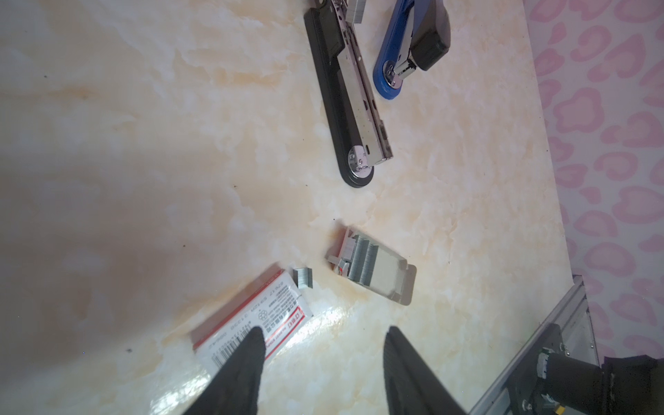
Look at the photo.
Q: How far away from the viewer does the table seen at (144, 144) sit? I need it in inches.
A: 5.5
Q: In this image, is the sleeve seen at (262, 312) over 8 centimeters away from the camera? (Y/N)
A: Y
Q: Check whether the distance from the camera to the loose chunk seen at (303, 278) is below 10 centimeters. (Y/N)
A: N
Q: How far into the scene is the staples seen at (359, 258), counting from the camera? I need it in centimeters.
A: 21.0
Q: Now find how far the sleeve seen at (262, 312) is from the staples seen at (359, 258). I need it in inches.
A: 3.7
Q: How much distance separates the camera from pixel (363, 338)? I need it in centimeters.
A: 20.7
